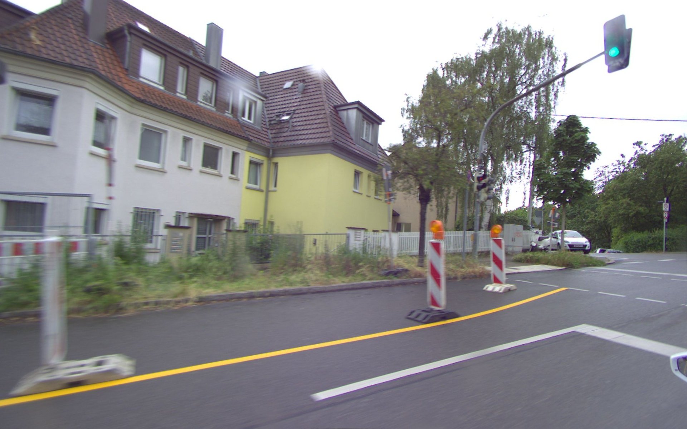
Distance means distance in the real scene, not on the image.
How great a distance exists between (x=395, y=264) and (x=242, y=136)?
35.2ft

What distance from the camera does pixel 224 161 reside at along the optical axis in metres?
16.1

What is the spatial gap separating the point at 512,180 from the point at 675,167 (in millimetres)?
26479

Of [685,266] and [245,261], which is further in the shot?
[685,266]

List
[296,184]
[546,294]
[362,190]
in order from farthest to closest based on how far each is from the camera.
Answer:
[362,190]
[296,184]
[546,294]

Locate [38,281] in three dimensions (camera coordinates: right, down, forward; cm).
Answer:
(-493, 100, 566)

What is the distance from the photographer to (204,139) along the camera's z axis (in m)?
15.2

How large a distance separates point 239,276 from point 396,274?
3835 millimetres

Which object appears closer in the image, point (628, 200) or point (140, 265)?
point (140, 265)

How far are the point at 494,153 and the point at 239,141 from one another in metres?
11.8

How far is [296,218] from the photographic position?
17308 millimetres

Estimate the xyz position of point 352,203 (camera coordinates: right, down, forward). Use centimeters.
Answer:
(36, -72, 1888)

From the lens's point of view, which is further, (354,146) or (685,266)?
(354,146)

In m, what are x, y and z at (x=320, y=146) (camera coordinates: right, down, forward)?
(-1.22, -3.23, 16.81)

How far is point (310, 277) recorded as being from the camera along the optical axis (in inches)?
317

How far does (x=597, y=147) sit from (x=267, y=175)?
14.6 m

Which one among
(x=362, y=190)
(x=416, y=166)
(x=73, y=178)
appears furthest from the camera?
(x=362, y=190)

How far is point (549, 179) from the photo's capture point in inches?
605

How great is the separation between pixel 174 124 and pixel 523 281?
13.3 m

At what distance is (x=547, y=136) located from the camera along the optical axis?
16544mm

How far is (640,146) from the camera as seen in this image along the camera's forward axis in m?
38.6

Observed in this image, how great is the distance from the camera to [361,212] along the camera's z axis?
19741 millimetres

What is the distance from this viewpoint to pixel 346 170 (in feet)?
59.9
